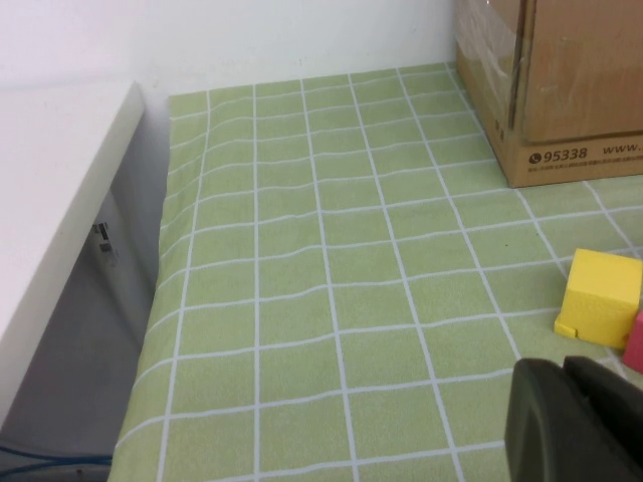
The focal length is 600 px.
The distance between the lens and the spot at pixel (x=547, y=228) is 43.4 cm.
Relative to the camera, the spot at pixel (x=525, y=451) sits at a depth of 10.1 cm.
A straight line from the spot at pixel (x=79, y=141) to the spot at pixel (x=597, y=237) would be 44.7 cm long.
Relative to the camera, the spot at pixel (x=362, y=342) sits at a depth of 37.0 cm.
From the spot at pixel (x=419, y=62) to the spot at pixel (x=547, y=228) it is 29.6 cm.
